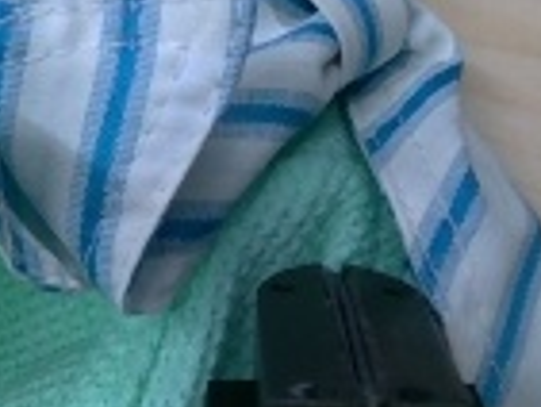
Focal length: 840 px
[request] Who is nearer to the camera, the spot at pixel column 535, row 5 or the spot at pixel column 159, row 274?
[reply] The spot at pixel column 159, row 274.
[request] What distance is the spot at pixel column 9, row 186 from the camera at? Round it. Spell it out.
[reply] Nine centimetres.
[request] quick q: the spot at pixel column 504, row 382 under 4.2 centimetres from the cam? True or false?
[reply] False.
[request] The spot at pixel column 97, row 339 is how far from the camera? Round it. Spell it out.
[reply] Ten centimetres.
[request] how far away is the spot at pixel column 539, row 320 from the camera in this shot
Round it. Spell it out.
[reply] Nine centimetres.
